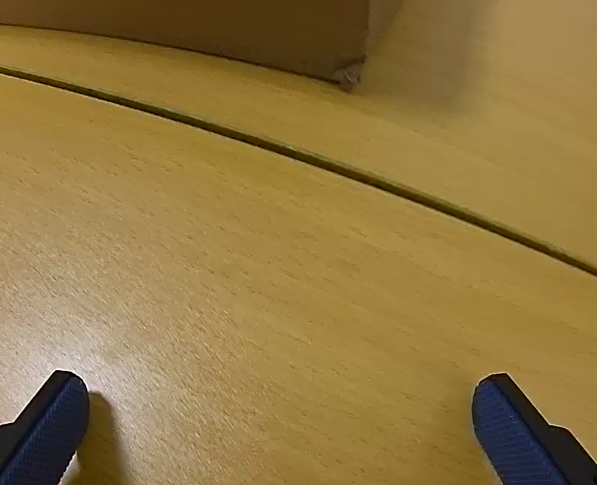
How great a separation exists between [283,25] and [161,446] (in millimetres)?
140

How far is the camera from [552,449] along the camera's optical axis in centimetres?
7.3

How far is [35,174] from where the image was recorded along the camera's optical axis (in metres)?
0.144

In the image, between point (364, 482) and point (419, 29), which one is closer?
point (364, 482)

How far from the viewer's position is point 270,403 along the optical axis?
105mm

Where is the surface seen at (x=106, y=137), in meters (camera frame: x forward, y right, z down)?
(0.153, -0.068, -0.038)

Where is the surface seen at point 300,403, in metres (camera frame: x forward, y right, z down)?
(0.105, 0.001, 0.038)

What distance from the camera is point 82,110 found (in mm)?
162

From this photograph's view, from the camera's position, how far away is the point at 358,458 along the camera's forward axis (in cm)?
9.8

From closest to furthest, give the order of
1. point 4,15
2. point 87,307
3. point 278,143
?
point 87,307 < point 278,143 < point 4,15

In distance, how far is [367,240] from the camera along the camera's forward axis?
132 mm

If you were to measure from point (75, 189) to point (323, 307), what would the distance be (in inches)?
3.49

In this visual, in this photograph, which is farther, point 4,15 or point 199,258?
point 4,15

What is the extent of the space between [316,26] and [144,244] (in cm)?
9.3

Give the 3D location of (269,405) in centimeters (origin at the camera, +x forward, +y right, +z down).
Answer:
(10.5, -0.7, 3.8)

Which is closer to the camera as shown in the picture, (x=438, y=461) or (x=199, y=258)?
(x=438, y=461)

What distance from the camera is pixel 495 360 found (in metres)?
0.111

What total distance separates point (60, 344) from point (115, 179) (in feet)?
0.188

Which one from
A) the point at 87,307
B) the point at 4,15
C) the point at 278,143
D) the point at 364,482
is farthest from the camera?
the point at 4,15

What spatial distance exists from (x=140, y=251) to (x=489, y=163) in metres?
0.117

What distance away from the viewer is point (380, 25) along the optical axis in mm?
171

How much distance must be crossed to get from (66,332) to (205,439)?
0.048 m

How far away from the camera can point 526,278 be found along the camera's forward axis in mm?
125
